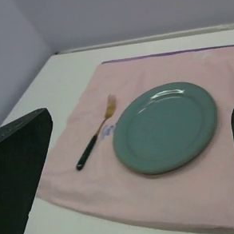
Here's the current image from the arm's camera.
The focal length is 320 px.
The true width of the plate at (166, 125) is 21.5 centimetres.
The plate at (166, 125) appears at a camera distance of 62.5 centimetres.
